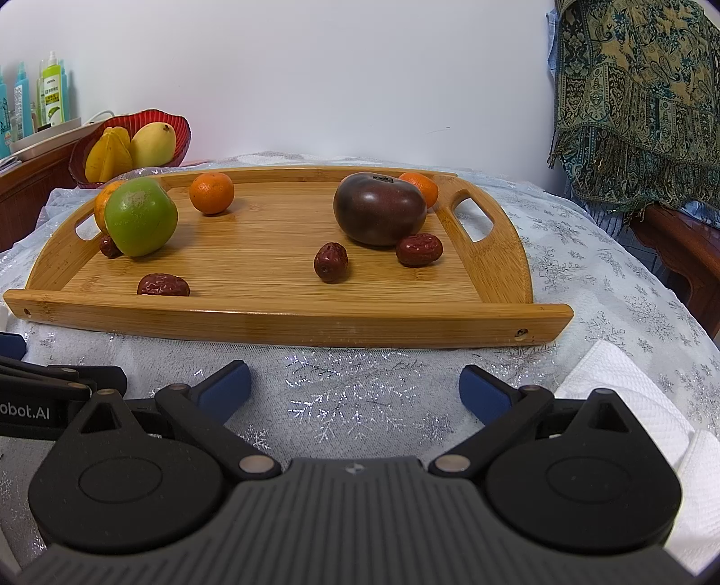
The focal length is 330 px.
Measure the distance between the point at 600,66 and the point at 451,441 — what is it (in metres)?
0.683

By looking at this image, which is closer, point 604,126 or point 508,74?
point 604,126

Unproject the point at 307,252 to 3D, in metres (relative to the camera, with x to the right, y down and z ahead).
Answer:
(-0.034, -0.024, 0.229)

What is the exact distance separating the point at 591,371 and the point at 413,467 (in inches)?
6.07

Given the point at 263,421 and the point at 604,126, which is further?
the point at 604,126

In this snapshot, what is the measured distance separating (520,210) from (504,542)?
404mm

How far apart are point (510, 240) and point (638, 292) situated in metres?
0.177

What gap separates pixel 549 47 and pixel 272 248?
2.273 feet

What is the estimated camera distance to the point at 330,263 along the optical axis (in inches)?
7.50

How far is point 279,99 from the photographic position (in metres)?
0.576

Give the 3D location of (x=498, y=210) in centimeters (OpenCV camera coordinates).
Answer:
(10.5, -5.7, 22.9)

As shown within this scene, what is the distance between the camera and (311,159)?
23.01 inches

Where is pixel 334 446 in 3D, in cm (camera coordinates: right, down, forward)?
(-0.9, 6.5, 12.7)

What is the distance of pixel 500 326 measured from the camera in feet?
0.511

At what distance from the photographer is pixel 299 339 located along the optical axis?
0.521ft

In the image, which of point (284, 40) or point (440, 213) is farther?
point (284, 40)

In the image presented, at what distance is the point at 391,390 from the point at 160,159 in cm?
45.5

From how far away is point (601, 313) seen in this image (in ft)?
0.655

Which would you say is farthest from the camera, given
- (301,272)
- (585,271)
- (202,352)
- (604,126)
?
(604,126)

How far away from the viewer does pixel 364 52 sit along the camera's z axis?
0.524 m

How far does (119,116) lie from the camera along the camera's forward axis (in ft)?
1.473

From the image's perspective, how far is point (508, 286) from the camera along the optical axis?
0.590 ft

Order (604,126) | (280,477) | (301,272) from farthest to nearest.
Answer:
(604,126) > (301,272) > (280,477)
